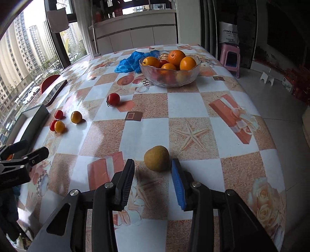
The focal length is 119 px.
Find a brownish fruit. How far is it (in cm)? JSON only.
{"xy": [156, 158], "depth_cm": 11.4}
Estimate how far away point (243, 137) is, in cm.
13.1
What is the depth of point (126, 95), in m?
0.222
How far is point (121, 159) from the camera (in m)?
0.141
